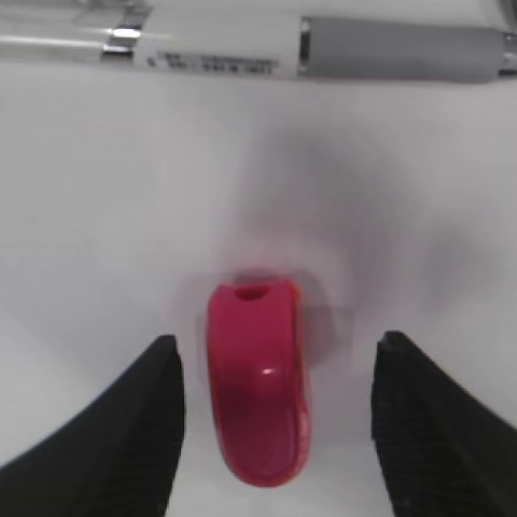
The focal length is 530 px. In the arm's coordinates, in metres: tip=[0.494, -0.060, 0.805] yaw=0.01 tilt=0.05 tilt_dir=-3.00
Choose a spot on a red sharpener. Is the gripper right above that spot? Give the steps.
Red sharpener: pixel (257, 372)
Where the gripper would land: (275, 348)
Gap right in the image ≈ -0.003 m
Gap up in the image ≈ 0.005 m (measured parallel to the ground, though from here the point appears below the landing spot)
Image right, in the arm's axes = (cos(yaw), sin(yaw)) = (cos(0.01), sin(0.01)) = (1.000, 0.010)
Image up, in the arm's axes = (-sin(yaw), cos(yaw)) = (-0.010, 1.000)
Move = gap right * image right + gap up * image up = -0.003 * (1.000, 0.010) + 0.005 * (-0.010, 1.000) = (-0.003, 0.005) m
New position = tip + move = (0.494, -0.060) + (-0.003, 0.005) = (0.491, -0.055) m
Distance to move = sqrt((-0.003)^2 + 0.005^2) = 0.006 m
Lined up (within 0.02 m)? 0.006 < 0.02, so yes
